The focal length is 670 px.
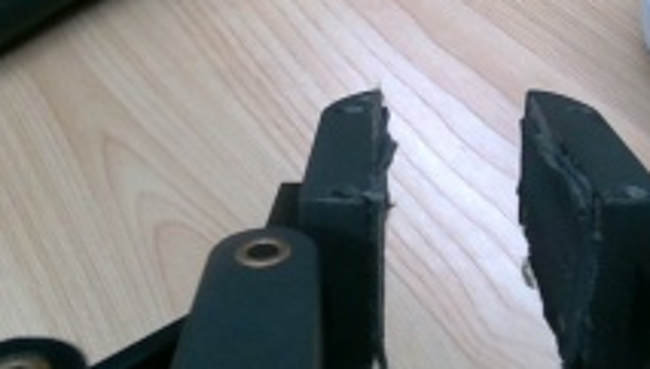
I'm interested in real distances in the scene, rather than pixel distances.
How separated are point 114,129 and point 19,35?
0.224 ft

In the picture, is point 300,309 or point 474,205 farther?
point 474,205

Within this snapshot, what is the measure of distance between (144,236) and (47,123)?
7.2 centimetres

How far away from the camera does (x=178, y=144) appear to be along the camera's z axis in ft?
0.790

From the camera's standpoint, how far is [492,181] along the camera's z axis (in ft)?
0.656

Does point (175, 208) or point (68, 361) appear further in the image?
point (175, 208)

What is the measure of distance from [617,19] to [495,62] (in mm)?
44

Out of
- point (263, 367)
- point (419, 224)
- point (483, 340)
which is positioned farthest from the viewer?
point (419, 224)

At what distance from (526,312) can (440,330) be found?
2.4cm

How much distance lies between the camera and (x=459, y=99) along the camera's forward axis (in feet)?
0.710

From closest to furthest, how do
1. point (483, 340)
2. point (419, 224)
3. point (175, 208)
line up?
point (483, 340), point (419, 224), point (175, 208)

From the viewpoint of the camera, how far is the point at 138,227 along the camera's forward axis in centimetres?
23.0

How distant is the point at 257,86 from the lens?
0.797 ft

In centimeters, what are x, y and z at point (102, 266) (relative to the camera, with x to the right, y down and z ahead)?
(-7.1, 2.6, 22.7)

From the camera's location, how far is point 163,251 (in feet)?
0.730

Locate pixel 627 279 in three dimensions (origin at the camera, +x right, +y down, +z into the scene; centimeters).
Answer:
(3.5, 1.1, 7.5)

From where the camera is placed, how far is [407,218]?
203 millimetres

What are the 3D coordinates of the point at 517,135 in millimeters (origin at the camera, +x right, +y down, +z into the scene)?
(61, -15, 204)

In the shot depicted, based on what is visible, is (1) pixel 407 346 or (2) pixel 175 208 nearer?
(1) pixel 407 346

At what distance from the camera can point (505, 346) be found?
7.01 inches

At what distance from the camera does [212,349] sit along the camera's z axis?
61mm

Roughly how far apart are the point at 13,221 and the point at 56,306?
4.1 centimetres

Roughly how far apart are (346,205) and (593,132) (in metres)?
0.036
